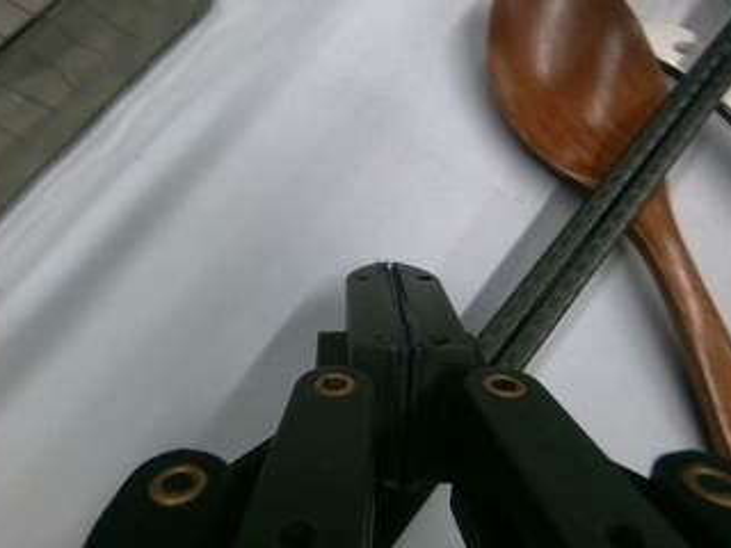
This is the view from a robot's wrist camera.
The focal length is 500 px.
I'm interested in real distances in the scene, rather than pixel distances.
**Quick check: how far is the spot at pixel (416, 26) from the spot at pixel (697, 215)? Use a full sentence.**
Between the spot at pixel (416, 26) and the spot at pixel (697, 215), the distance is 0.09 metres.

**Taking depth into account, what's the distance between the wooden spoon at (569, 78) and the spot at pixel (640, 325)? Use a full sentence.**
From the wooden spoon at (569, 78) to the spot at pixel (640, 325) it is 0.06 metres.

**Work out how far the wooden spoon at (569, 78) is from the camera's viewpoint. Use a full sentence.**
Relative to the camera, the wooden spoon at (569, 78) sits at a depth of 0.13 metres.

